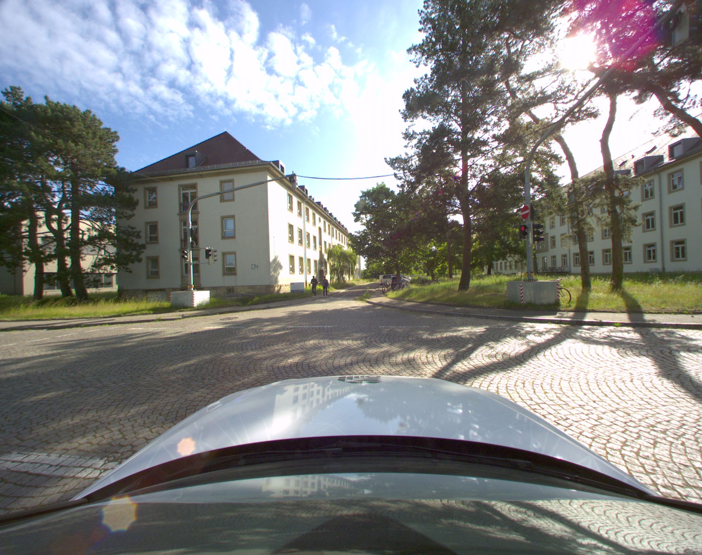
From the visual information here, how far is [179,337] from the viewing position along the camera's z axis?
291 inches

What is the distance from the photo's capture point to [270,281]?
80.3 feet

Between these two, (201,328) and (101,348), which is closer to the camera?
(101,348)

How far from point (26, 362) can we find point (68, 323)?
8648 millimetres

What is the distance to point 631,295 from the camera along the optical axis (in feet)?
37.8

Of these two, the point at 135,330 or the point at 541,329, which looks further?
the point at 135,330

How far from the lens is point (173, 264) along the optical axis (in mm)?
25893

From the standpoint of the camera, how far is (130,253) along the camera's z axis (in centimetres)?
2399

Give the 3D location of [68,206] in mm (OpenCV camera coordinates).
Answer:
(-20997, -5026, 19213)

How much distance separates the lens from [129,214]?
26.7 m

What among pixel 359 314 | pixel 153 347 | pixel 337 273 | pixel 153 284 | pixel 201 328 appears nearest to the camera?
pixel 153 347

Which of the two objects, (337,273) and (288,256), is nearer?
(288,256)

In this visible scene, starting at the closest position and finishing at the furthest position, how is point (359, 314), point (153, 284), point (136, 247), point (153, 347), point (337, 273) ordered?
point (153, 347) < point (359, 314) < point (136, 247) < point (153, 284) < point (337, 273)

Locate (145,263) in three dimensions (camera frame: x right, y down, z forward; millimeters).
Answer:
(-21044, -1221, 26300)

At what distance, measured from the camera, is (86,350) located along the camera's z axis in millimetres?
6098

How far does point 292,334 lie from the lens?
724cm

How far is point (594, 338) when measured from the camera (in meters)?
5.78

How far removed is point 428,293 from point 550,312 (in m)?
6.19

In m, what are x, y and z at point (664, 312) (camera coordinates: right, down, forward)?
(9.95, 1.16, 8.47)

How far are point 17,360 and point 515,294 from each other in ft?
49.1

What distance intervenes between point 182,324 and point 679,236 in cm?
4307

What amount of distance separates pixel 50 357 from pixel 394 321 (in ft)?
27.5

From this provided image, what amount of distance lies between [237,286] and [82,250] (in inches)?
437
